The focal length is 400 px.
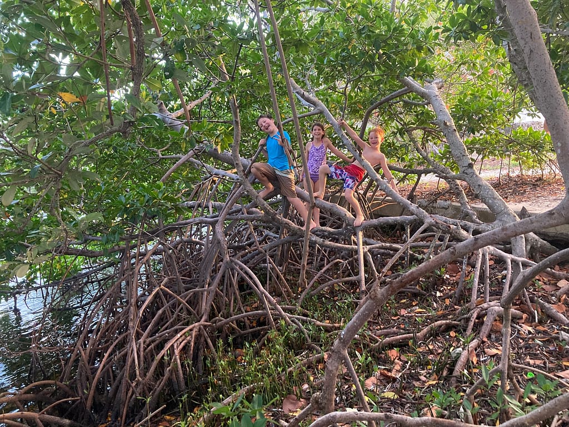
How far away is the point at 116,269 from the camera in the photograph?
4023 millimetres

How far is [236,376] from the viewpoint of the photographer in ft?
9.60

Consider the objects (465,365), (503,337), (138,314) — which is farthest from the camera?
(138,314)

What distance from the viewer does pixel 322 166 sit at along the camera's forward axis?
3.78 meters

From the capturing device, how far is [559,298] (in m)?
2.88

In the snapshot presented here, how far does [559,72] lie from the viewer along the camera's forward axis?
2.52 m

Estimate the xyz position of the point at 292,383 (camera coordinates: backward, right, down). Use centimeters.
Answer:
(-255, 5, 108)

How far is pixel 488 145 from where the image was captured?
15.4 feet

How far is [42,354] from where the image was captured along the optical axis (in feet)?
14.1

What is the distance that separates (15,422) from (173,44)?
251cm

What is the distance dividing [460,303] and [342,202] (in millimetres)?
2229

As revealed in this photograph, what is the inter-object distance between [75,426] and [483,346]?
9.37 ft

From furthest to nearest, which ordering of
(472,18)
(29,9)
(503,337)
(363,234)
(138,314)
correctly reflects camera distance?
(363,234) → (138,314) → (472,18) → (503,337) → (29,9)

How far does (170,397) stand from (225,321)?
2.29 feet

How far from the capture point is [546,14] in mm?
2459

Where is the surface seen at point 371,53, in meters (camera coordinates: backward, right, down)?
(-3.07, 0.66, -1.22)

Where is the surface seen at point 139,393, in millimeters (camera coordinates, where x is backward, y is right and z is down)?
(-2918, -1049, 1303)

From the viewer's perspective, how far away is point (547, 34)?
2.22m

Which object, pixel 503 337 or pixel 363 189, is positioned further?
pixel 363 189

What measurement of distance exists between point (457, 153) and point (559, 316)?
1.61 metres

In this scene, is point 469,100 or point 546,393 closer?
point 546,393

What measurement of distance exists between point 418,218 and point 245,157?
2.16 m
